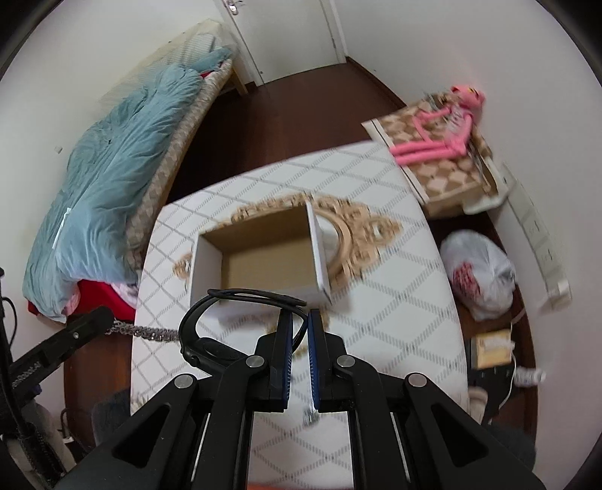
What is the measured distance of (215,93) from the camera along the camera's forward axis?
113.4cm

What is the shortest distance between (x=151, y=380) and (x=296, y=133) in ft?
4.477

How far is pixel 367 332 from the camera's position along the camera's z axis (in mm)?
272

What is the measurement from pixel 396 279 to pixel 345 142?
1.043 meters

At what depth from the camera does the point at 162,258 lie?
0.443m

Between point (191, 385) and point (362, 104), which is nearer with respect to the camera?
point (191, 385)

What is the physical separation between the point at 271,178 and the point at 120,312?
27.58 inches

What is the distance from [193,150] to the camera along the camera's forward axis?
1557mm

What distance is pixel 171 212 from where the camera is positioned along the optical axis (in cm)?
50.8

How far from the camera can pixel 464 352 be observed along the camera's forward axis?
8.69 inches

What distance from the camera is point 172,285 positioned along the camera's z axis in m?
0.401

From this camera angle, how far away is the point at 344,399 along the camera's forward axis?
0.217 feet

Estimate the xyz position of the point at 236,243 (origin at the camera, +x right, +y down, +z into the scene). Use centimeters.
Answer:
(-10.1, -2.1, 36.4)

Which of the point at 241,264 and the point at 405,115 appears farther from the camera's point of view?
the point at 405,115

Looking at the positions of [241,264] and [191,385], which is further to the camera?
[241,264]

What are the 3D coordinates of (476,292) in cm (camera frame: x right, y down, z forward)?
(46.1, 9.4, 47.0)

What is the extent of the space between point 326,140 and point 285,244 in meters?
1.016

